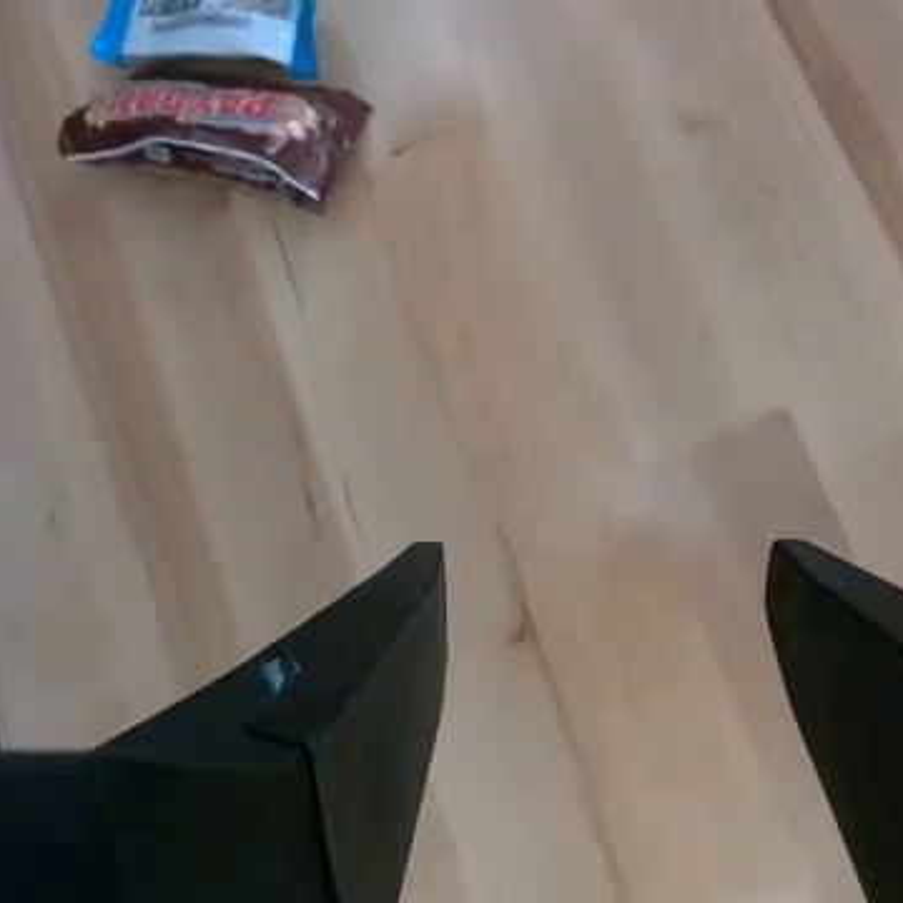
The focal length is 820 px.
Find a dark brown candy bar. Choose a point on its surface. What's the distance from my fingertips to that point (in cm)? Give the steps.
Where the fingertips would meet: at (633, 586), depth ≈ 10.9 cm
Dark brown candy bar: at (252, 129), depth ≈ 24.5 cm
Ahead = object depth − fingertip depth = 24.5 − 10.9 = 13.6 cm
Right of the fingertips ≈ -10.1 cm
Down from the fingertips ≈ -11.4 cm
Straight-line distance = √(ahead² + right² + down²) = √(13.6² + (-10.1)² + (-11.4)²) = 20.4 cm
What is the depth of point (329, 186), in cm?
26.3
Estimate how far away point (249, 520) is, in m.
0.257
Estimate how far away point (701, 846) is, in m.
0.216
